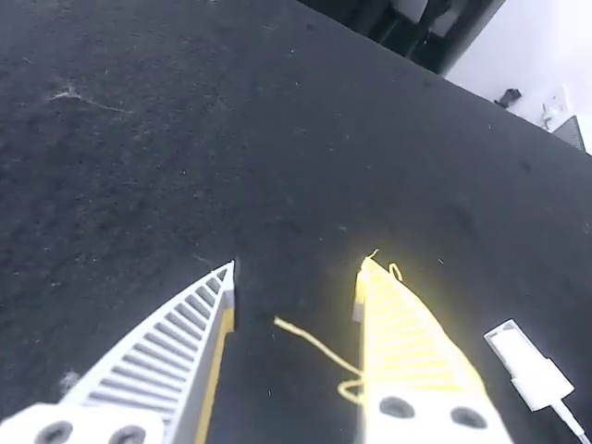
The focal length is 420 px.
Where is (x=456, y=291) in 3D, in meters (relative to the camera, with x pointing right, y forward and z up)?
(0.098, 0.241, -0.044)

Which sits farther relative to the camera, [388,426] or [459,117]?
[459,117]

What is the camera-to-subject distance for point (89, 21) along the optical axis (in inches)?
10.60

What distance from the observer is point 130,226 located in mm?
200

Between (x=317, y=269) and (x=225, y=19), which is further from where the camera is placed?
(x=225, y=19)

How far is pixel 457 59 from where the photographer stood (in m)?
1.516

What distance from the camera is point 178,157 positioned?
232 mm

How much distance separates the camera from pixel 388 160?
286mm

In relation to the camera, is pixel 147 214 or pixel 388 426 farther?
pixel 147 214

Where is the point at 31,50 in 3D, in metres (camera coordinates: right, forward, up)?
(-0.145, 0.240, 0.094)

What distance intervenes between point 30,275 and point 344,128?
0.206 metres

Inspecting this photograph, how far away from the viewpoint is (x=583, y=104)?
4.026ft

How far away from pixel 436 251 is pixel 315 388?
4.61 inches

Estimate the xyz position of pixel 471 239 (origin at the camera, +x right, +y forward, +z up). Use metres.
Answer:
(0.119, 0.269, -0.015)

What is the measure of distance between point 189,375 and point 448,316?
180 millimetres

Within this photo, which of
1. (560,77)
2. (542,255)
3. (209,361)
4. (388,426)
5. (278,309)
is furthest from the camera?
(560,77)

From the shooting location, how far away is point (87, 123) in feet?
0.729

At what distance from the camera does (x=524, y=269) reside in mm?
269

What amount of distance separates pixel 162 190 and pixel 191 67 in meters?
0.103

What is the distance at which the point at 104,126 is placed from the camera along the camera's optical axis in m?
0.226

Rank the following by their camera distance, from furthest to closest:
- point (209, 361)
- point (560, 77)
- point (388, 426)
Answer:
point (560, 77) > point (209, 361) > point (388, 426)

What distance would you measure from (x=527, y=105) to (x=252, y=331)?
5.051 feet

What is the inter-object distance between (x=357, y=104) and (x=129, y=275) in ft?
0.671
